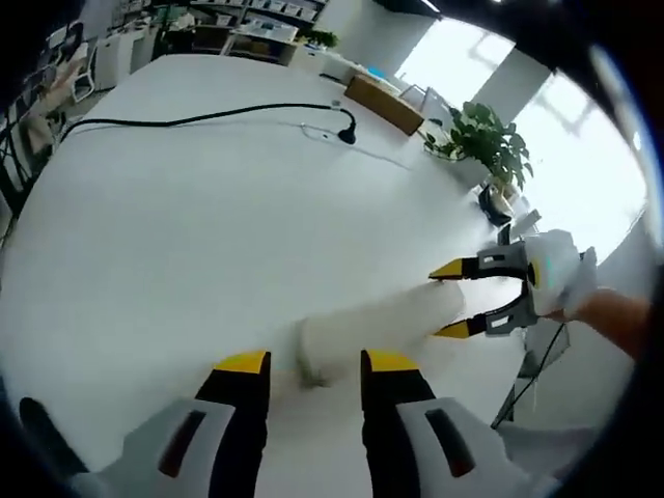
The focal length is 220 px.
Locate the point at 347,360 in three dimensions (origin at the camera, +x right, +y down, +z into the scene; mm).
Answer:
(18, 90, 165)

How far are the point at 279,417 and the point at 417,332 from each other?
0.160 meters

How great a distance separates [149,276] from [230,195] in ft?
0.386

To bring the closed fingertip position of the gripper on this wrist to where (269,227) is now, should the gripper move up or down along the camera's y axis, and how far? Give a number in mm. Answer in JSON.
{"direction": "up", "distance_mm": 74}

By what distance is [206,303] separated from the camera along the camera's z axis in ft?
0.490

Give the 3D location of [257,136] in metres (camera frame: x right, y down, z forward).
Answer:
(-0.100, -0.172, 0.286)

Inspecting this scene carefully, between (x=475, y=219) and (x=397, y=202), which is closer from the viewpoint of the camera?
(x=397, y=202)

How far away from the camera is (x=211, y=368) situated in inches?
4.95

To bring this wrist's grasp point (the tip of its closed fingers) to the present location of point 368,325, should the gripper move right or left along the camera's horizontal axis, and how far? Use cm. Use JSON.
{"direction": "right", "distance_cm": 4.3}

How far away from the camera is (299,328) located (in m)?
0.173

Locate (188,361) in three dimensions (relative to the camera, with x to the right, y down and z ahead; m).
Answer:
(-0.098, 0.079, 0.120)

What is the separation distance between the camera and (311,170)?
294 mm

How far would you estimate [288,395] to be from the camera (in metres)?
0.139

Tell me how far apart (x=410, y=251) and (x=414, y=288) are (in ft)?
0.220

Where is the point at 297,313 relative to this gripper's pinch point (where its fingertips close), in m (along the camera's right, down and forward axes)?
(-0.021, 0.002, 0.055)

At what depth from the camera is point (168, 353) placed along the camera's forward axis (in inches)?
4.54

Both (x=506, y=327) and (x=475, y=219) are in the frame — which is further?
(x=475, y=219)

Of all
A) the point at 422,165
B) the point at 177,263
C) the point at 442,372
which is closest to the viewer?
the point at 177,263

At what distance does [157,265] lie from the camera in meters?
0.142

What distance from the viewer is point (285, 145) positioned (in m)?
0.302

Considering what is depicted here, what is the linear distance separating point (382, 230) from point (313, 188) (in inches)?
4.26

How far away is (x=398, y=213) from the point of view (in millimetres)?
338

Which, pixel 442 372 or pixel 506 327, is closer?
pixel 506 327

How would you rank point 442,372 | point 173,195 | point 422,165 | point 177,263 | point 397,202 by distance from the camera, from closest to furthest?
point 177,263 → point 173,195 → point 442,372 → point 397,202 → point 422,165

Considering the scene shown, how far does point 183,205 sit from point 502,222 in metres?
0.966

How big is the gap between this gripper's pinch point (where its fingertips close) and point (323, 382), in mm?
60

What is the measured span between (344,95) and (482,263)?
733mm
